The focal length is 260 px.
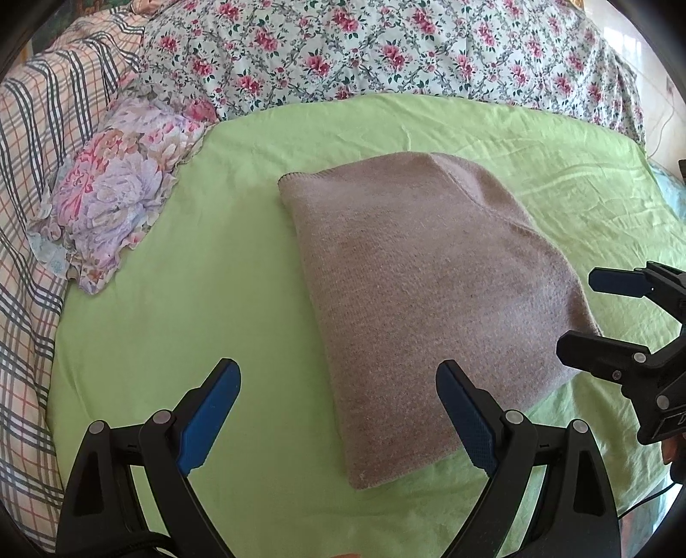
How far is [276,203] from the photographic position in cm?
32.9

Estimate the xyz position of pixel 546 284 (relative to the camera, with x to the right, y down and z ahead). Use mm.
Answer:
(172, -4, 170)

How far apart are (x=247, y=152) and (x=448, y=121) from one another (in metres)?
0.360

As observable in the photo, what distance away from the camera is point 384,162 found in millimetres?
279

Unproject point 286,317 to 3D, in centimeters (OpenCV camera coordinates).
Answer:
(-4.6, 2.5, 23.2)

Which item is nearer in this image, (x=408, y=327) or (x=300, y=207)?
(x=408, y=327)

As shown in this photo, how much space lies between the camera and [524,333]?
15.9 cm

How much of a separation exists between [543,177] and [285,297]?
1.449ft

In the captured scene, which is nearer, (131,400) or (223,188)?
(131,400)

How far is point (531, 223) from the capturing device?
0.675ft

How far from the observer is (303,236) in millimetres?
223

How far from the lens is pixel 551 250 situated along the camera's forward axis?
6.98 inches

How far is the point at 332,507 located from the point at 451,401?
122 millimetres

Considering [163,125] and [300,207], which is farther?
[163,125]

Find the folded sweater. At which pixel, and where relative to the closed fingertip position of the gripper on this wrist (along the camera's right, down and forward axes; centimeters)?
(429, 301), offset (6.0, -2.7, 3.6)

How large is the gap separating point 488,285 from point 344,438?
145 millimetres

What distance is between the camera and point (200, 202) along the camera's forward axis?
0.354 m

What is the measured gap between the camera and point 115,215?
31.8 cm

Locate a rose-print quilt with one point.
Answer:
(386, 47)

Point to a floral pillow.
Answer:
(116, 202)
